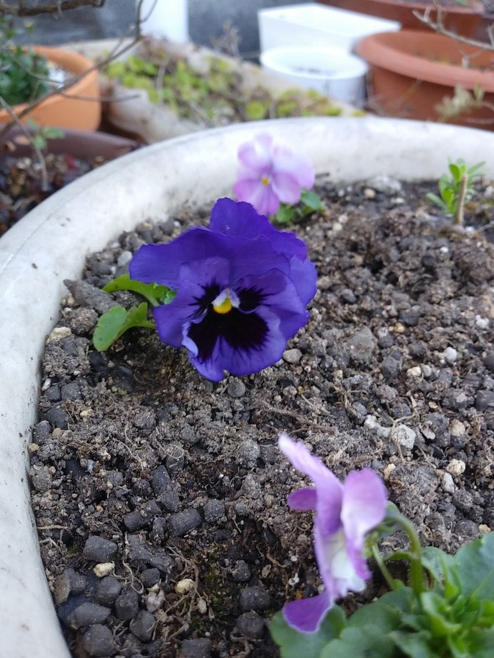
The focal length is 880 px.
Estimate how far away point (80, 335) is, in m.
0.31
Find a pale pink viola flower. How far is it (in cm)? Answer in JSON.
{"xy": [333, 529], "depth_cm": 20.7}
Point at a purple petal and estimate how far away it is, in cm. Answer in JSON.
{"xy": [362, 512], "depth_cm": 20.1}
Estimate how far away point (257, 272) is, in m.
0.27
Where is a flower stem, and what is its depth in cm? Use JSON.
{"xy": [413, 552], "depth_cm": 21.5}
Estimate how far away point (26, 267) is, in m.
0.30
